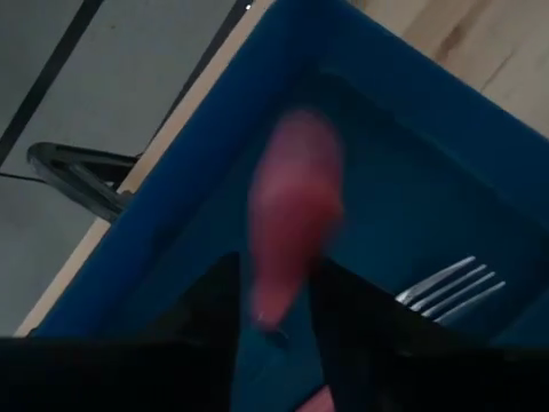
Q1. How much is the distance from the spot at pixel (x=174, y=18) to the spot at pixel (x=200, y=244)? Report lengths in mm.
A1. That's roughly 1143mm.

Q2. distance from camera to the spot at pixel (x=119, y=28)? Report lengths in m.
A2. Somewhere near 1.199m.

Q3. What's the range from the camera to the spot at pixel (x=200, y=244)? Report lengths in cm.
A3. It's 22.9cm away.

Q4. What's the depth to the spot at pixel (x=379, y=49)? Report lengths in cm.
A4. I'd estimate 15.6cm.

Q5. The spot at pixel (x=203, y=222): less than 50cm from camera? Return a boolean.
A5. True

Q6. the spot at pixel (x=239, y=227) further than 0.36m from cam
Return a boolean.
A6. False

